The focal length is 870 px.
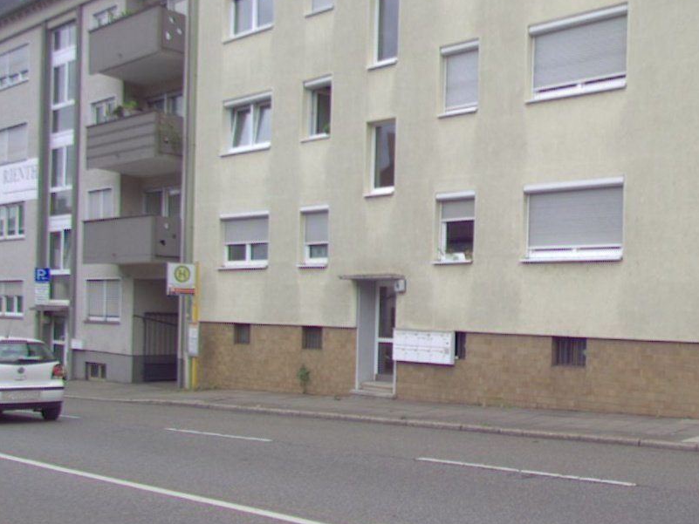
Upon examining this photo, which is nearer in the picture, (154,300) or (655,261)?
(655,261)

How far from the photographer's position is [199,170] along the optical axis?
81.8ft

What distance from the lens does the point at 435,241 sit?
17.8 m

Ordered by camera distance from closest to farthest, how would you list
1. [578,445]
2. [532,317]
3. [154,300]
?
[578,445]
[532,317]
[154,300]

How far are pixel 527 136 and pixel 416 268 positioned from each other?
373 cm

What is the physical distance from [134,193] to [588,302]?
700 inches

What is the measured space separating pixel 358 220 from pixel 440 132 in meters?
2.99

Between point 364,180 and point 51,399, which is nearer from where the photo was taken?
point 51,399

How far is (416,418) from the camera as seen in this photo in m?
15.5

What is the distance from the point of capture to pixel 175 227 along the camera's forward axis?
83.3 ft

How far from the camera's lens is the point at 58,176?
33.2 m

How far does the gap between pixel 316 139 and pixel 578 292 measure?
8.61 metres

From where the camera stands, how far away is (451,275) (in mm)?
17349

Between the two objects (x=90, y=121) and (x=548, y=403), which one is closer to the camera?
(x=548, y=403)

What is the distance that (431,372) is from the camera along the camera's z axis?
17.7m

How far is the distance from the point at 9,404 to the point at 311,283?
7696mm

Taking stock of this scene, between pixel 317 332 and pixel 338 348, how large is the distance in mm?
1043

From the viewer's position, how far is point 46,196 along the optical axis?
32.9 metres

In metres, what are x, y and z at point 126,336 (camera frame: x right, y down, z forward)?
(-6.41, 2.21, 27.72)

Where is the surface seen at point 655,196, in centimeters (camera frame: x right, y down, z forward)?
(501, -108, 1379)

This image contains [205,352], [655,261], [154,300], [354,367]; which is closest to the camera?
[655,261]

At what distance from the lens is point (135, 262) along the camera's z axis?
25468mm

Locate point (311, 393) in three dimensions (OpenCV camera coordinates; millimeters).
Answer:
(-840, 2969, 20702)
